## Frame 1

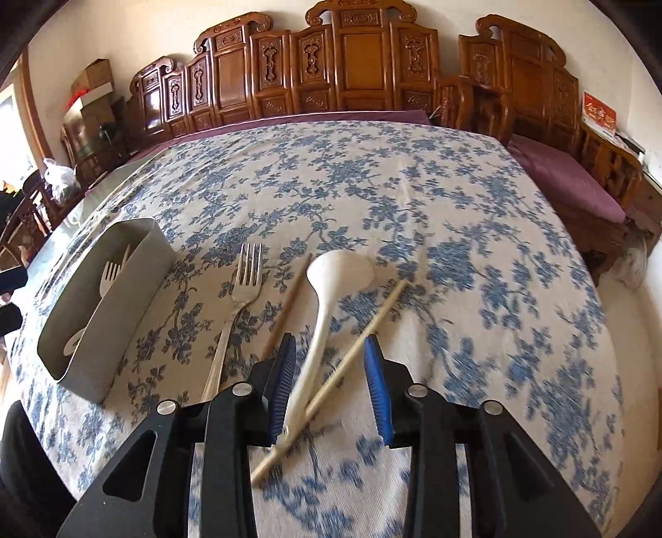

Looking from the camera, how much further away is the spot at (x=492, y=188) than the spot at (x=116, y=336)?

Around 127 mm

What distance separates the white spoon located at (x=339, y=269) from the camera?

Around 194 mm

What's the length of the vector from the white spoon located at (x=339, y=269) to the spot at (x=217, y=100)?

Around 1481 mm

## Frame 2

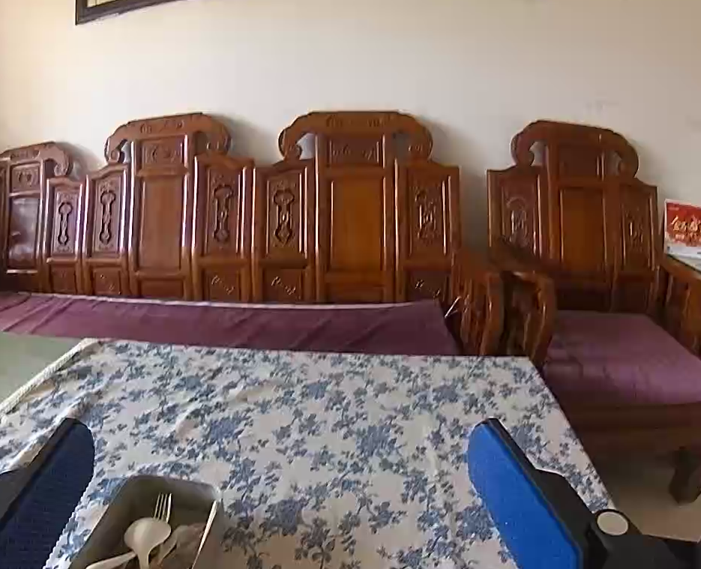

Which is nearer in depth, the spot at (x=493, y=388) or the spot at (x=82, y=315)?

The spot at (x=493, y=388)

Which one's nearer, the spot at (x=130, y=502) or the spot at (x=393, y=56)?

The spot at (x=130, y=502)

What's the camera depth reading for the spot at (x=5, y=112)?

Around 1563 mm

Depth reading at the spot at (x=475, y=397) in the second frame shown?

Around 770 mm

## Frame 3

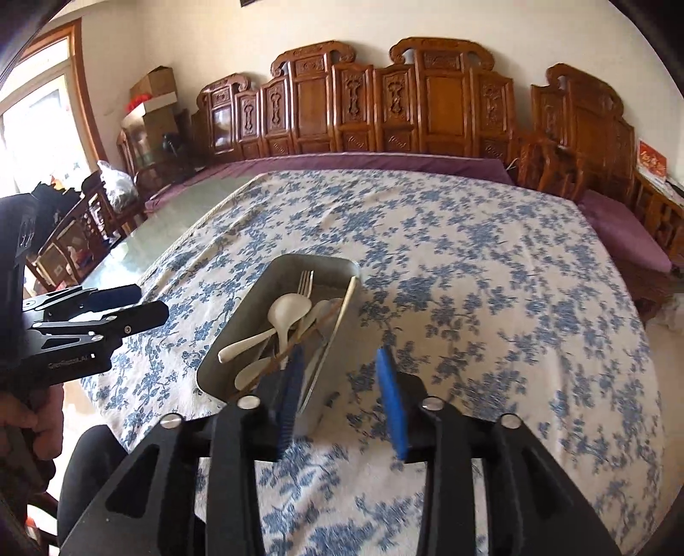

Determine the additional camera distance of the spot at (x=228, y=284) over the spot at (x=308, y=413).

Around 196 mm

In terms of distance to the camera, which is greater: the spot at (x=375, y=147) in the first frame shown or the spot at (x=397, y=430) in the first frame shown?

The spot at (x=375, y=147) in the first frame shown

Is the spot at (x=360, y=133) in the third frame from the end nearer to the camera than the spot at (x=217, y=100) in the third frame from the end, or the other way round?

The spot at (x=360, y=133) in the third frame from the end

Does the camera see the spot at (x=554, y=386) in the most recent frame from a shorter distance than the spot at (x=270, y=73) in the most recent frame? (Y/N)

Y

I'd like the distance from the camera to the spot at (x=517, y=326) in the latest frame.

Around 273 mm

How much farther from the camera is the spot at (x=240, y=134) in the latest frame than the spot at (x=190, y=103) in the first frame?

323 mm

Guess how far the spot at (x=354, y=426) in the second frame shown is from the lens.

Around 686 mm

